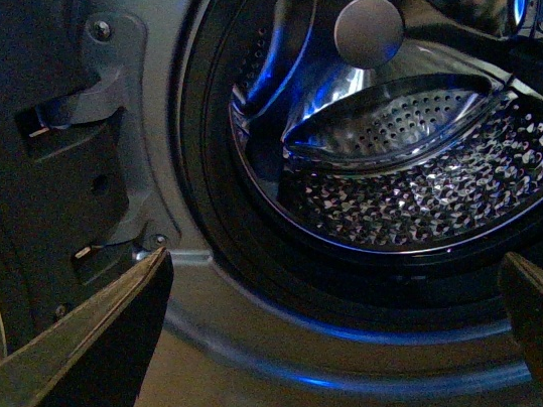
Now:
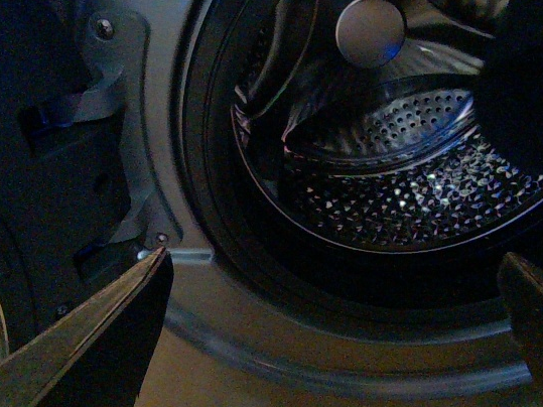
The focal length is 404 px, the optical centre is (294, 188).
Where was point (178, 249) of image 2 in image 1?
[177, 250]
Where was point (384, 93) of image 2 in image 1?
[383, 93]
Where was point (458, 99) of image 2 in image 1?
[457, 99]
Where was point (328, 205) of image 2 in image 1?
[328, 205]
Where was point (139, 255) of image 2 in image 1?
[138, 256]
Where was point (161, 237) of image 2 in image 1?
[160, 238]
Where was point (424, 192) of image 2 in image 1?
[423, 192]
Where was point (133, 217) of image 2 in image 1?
[131, 218]
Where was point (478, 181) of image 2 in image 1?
[476, 181]
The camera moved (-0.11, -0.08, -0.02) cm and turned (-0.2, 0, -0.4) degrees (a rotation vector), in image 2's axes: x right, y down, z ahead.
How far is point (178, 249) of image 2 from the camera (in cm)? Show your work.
Same point in image 1: (177, 250)
Lens distortion: small
Corrected for the turn = (177, 250) rotated by (0.2, 0, 0.4) degrees = (177, 248)
Disparity in x = 177 - 178 = -1 px, too small to triangulate
Estimated depth: about 29.6 cm
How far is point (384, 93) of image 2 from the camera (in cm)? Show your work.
Same point in image 1: (383, 93)
Lens distortion: small
Corrected for the turn = (383, 93) rotated by (0.2, 0, 0.4) degrees = (384, 92)
Disparity in y = 92 - 93 = -1 px, too small to triangulate
Estimated depth: about 68.6 cm
